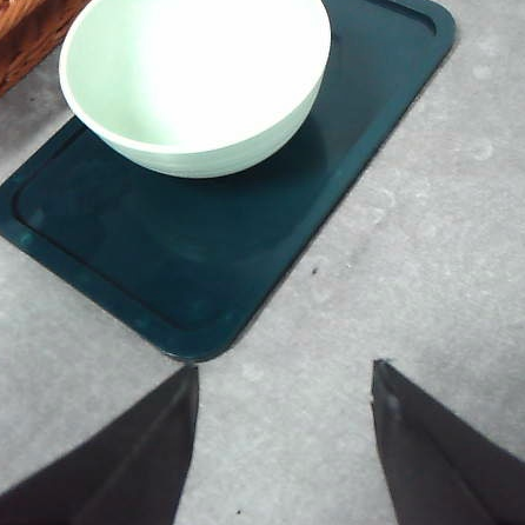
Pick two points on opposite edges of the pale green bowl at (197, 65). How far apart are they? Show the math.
True span ≈ 12.8 cm
Opposite edges: (59, 74), (323, 74)
Span in the image = 323 − 59 = 264 px
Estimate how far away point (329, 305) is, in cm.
26.2
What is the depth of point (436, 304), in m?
0.258
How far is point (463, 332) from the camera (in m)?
0.251
